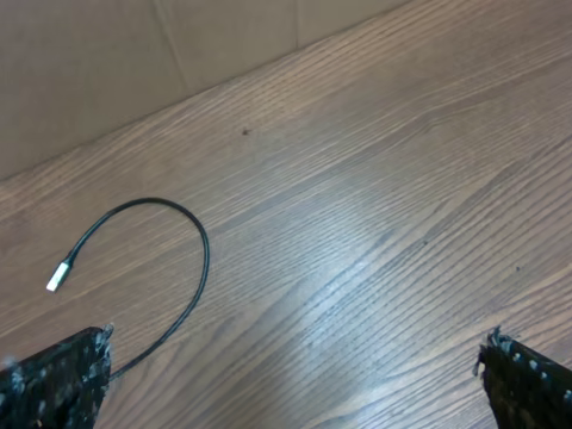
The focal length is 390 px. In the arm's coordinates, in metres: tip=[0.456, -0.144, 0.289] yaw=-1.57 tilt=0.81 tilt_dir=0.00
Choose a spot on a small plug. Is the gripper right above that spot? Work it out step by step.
Small plug: at (63, 269)
Where the gripper would land: (300, 356)
Gap right in the picture ≈ -0.244 m
Gap up in the picture ≈ 0.082 m
Picture right, in the arm's axes = (cos(yaw), sin(yaw)) = (cos(-1.57), sin(-1.57)) = (0.001, -1.000)
Picture up, in the arm's axes = (-sin(yaw), cos(yaw)) = (1.000, 0.001)
Move = gap right * picture right + gap up * picture up = -0.244 * (0.001, -1.000) + 0.082 * (1.000, 0.001) = (0.082, 0.244) m
Target = tip + move = (0.456, -0.144) + (0.082, 0.244) = (0.538, 0.100) m
Length of the move = sqrt(0.082^2 + 0.244^2) = 0.257 m
Lined up (within 0.02 m)? 0.257 >= 0.02, so no
